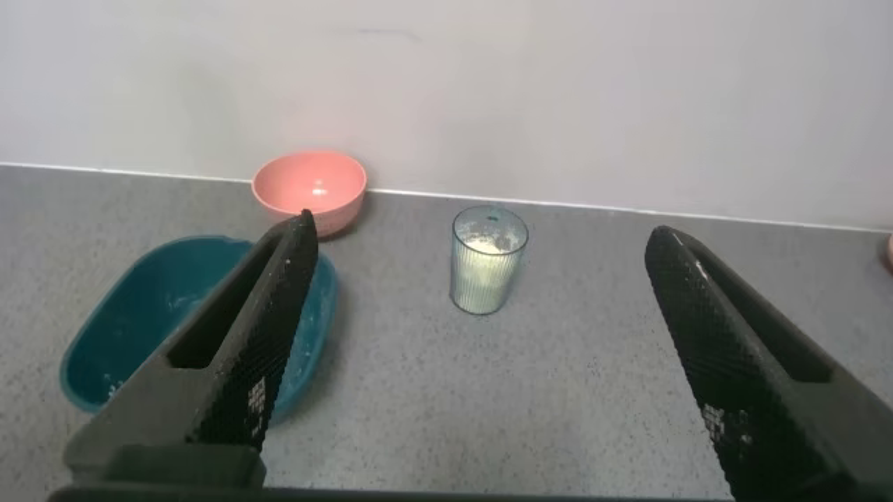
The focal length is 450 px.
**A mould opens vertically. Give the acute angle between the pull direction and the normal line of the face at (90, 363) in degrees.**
77°

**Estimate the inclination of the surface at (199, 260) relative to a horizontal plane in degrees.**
75°

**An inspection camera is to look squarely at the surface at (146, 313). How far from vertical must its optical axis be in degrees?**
76°

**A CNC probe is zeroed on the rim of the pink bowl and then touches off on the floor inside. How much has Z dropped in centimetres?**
6 cm

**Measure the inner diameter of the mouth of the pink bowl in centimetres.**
14 cm

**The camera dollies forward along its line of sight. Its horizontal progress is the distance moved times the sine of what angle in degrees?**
48°

